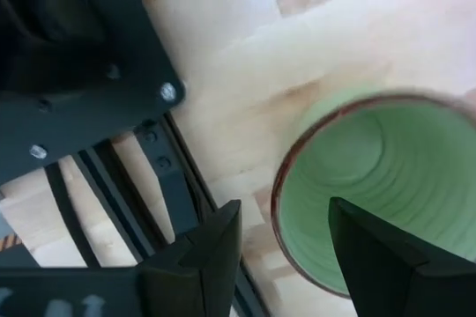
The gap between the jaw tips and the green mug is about 4 in.
